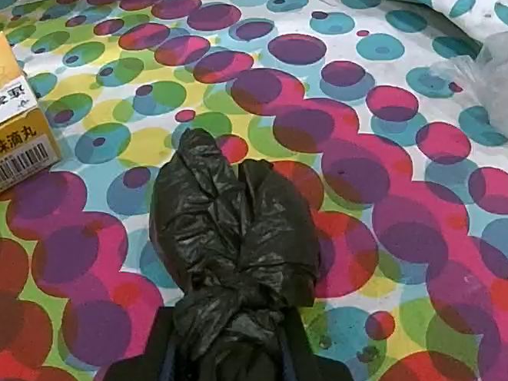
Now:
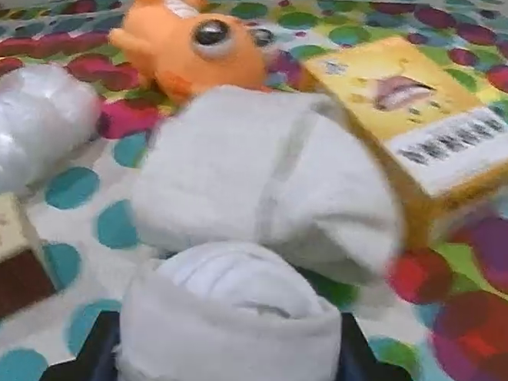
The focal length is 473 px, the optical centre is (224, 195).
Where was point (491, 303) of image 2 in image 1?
[4, 247]
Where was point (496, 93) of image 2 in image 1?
[118, 53]
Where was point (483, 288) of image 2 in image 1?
[3, 235]
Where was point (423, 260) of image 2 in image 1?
out of view
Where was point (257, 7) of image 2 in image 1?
out of view
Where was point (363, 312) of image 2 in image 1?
out of view
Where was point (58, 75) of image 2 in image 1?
out of view
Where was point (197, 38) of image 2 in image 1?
out of view
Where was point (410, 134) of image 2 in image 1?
out of view
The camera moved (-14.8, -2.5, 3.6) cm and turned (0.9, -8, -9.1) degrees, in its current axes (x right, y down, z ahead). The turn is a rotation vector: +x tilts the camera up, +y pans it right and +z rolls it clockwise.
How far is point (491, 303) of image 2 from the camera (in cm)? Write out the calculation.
In image 1: (4, 247)
Lens distortion: too large to triangulate
Depth ≈ 13.5 cm
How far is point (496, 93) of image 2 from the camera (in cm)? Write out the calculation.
In image 1: (118, 53)
Lens distortion: too large to triangulate
Depth ≈ 20.8 cm
